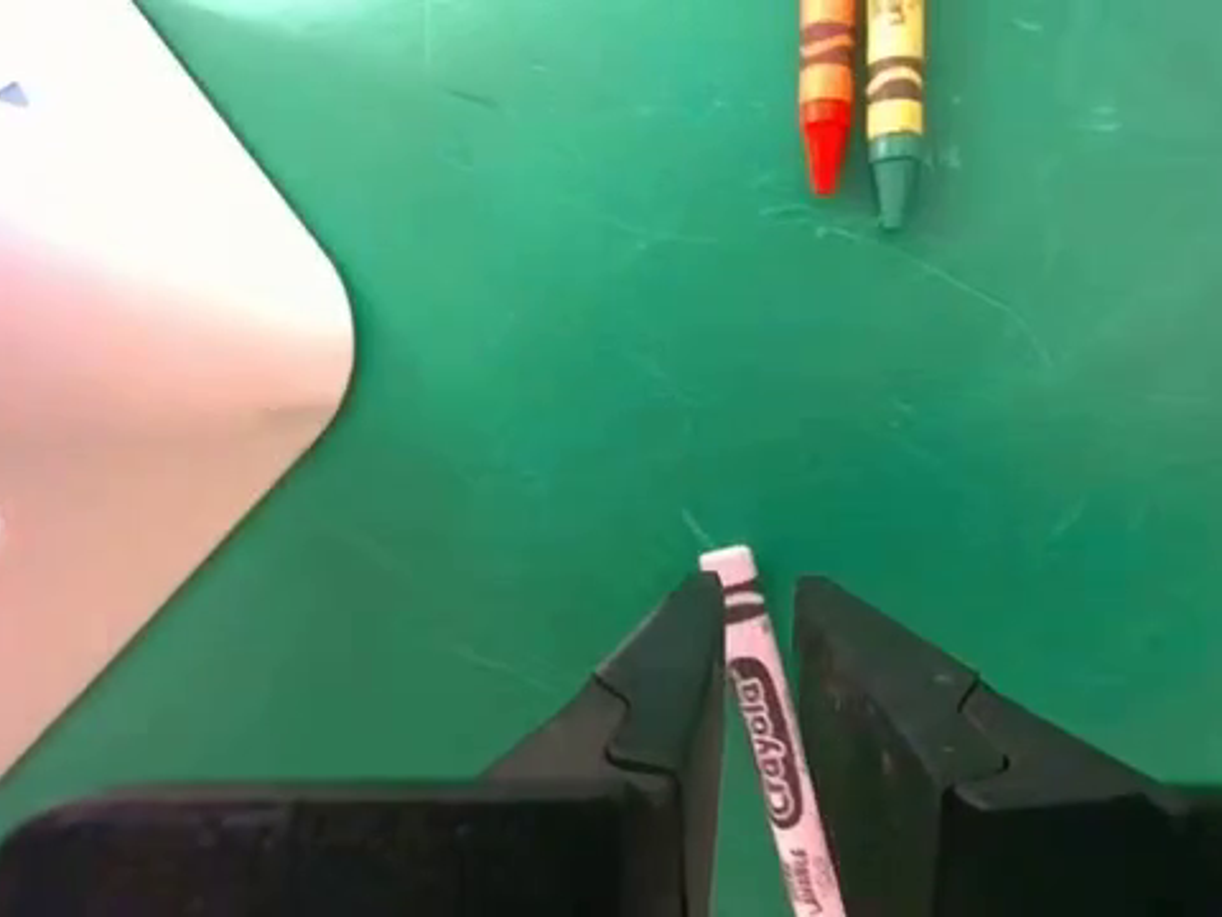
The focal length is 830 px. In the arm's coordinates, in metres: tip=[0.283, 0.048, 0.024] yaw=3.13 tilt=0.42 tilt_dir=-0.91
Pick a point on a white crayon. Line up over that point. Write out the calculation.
White crayon: at (759, 727)
Going straight down, the gripper lands at: (795, 573)
Offset right in the image ≈ -0.006 m
Offset up in the image ≈ -0.026 m
Image right, in the arm's axes = (cos(yaw), sin(yaw)) = (cos(3.13), sin(3.13)) = (-1.000, 0.012)
Image up, in the arm's axes = (-sin(yaw), cos(yaw)) = (-0.012, -1.000)
Move = offset right × image right + offset up × image up = -0.006 × (-1.000, 0.012) + (-0.026) × (-0.012, -1.000) = (0.006, 0.026) m
New position = tip + move = (0.283, 0.048) + (0.006, 0.026) = (0.289, 0.074) m
Length of the move = √(0.006² + 0.026²) = 0.027 m
Lined up already (within 0.02 m)? 0.027 ≥ 0.02, so no
